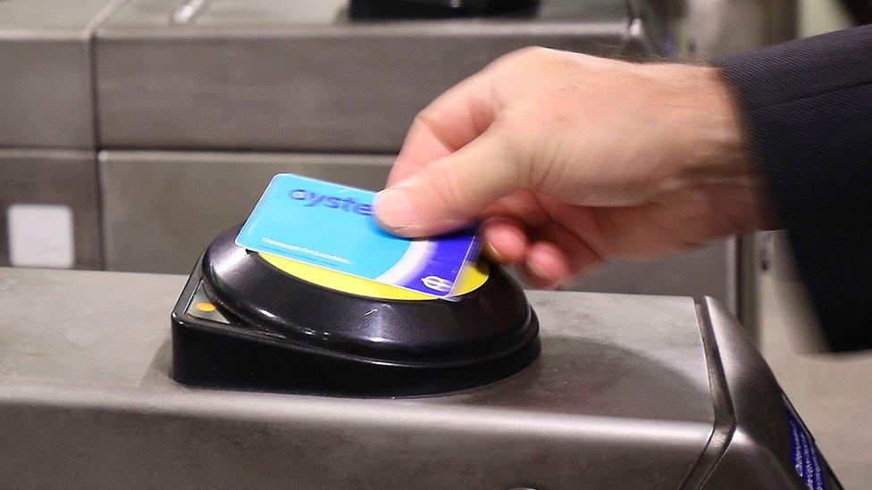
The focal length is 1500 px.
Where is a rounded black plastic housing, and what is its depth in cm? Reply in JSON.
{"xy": [342, 334], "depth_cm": 54.9}
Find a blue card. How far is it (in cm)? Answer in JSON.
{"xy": [350, 237], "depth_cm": 58.4}
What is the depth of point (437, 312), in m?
0.559
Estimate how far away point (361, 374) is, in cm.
55.2
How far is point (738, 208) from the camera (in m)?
0.665
